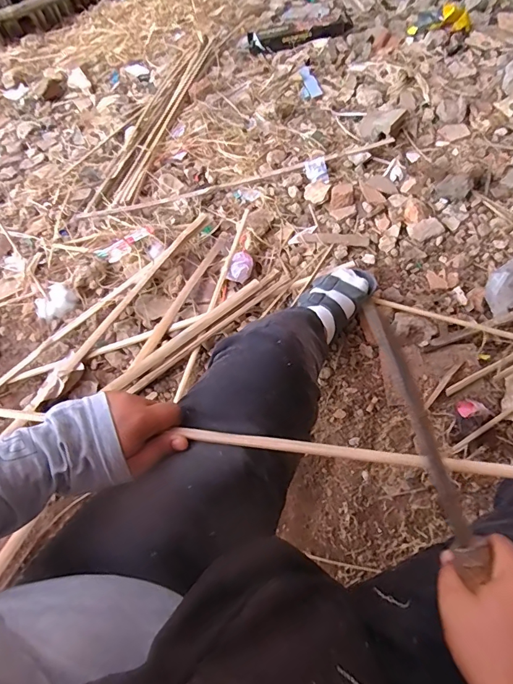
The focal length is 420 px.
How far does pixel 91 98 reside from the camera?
4.999 feet

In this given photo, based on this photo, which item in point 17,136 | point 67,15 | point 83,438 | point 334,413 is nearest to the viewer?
point 83,438

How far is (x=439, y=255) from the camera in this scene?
1004mm

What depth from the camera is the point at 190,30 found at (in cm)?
169.5

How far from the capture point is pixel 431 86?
133.9 cm

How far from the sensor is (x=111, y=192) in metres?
1.175

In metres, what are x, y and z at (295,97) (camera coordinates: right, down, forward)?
(0.128, -0.798, 1.374)

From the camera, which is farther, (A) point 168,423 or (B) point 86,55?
(B) point 86,55

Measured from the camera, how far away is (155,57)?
163.4cm

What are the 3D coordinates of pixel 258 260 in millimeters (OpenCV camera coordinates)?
(4, -199, 1021)

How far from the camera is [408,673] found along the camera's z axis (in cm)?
38.2

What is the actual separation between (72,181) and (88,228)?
0.618 ft

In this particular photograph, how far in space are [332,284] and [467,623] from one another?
0.653m

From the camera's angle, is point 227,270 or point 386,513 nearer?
point 386,513

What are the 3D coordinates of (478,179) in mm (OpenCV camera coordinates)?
(580, -425, 1102)

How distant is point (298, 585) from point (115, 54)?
76.74 inches

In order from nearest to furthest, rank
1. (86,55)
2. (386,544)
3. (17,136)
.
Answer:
(386,544), (17,136), (86,55)

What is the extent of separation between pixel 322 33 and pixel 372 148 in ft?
2.149

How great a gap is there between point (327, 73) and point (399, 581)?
1565 mm

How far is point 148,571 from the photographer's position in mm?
377

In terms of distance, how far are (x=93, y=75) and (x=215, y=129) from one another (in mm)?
696

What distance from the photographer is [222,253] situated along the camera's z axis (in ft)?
3.388

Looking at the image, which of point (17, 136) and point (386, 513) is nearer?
point (386, 513)
